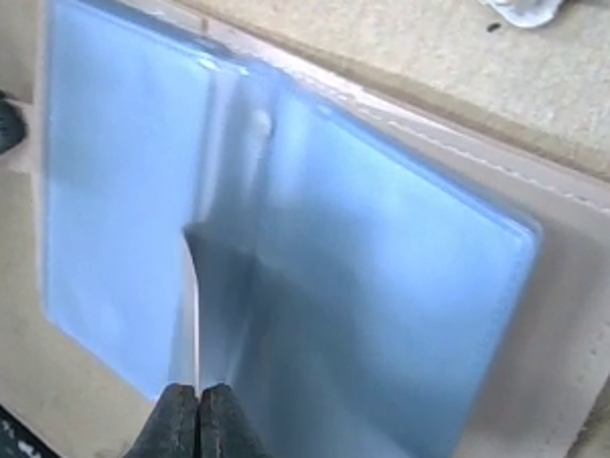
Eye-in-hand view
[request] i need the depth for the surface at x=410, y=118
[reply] about 150 mm
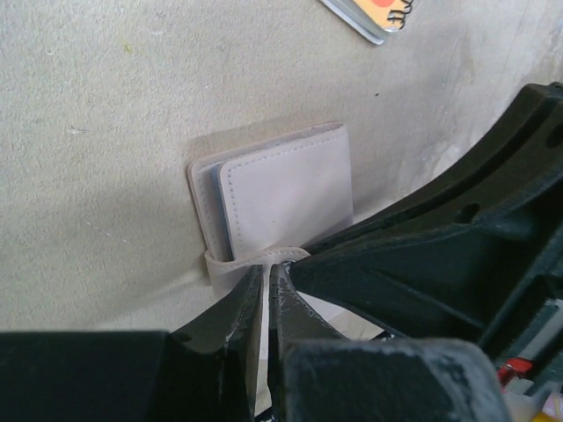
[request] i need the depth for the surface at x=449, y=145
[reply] about 244 mm
